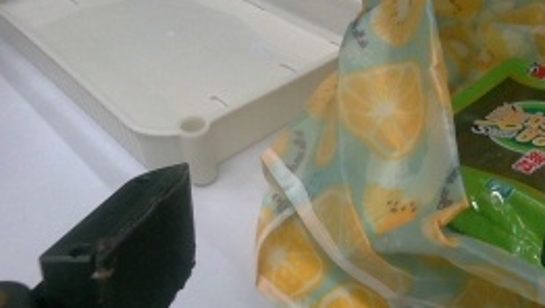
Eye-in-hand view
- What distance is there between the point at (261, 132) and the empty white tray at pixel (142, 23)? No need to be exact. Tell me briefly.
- Roughly 0.19 m.
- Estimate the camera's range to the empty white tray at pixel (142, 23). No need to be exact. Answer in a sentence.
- The depth is 0.40 m.
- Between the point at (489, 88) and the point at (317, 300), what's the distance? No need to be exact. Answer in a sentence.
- My estimate is 0.18 m.
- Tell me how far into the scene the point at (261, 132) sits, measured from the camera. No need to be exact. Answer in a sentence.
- It's 0.27 m away.
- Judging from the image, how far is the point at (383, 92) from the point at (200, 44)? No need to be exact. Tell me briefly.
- Somewhere around 0.22 m.
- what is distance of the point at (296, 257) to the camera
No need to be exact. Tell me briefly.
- Somewhere near 0.20 m.
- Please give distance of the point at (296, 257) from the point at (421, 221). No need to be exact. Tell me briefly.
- Roughly 0.08 m in a straight line.
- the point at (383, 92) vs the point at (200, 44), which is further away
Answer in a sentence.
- The farther one is the point at (200, 44).
